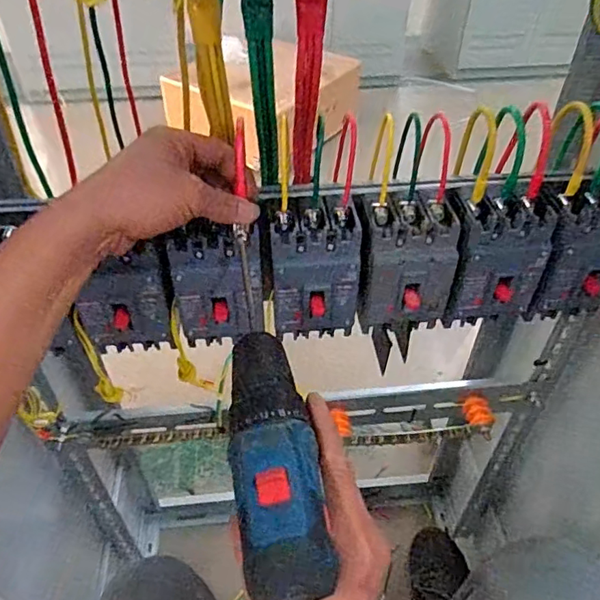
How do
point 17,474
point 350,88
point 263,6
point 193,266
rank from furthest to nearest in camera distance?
point 350,88 > point 17,474 > point 193,266 > point 263,6

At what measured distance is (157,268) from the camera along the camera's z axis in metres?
0.44

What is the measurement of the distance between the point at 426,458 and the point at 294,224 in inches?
38.32

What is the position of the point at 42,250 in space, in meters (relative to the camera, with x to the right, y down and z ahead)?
(-0.146, -0.028, 0.301)

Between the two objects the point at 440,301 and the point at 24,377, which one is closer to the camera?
the point at 24,377

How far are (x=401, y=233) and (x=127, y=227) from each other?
22.6 centimetres

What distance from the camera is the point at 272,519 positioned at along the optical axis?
0.27 m

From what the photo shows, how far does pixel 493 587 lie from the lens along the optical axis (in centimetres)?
43.0

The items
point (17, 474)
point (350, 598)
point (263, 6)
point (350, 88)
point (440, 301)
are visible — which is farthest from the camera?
point (350, 88)

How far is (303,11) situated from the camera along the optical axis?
1.138ft

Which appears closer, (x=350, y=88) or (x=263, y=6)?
(x=263, y=6)

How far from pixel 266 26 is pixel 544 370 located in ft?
1.85

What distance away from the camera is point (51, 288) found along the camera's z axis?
0.31 meters

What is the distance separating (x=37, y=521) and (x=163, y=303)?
1.358 feet

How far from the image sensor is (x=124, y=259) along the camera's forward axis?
42.8 centimetres

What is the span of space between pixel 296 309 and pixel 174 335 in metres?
0.11

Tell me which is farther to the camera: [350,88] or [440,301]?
[350,88]

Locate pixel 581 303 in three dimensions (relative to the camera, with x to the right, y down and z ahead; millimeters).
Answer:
(270, 3, 509)

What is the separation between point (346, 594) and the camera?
11.40 inches

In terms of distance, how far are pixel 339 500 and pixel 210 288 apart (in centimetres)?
22.0

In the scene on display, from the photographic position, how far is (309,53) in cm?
36.6

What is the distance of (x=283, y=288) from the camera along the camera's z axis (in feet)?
1.50

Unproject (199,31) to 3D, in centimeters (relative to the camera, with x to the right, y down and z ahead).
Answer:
(-6.5, -17.6, 34.7)
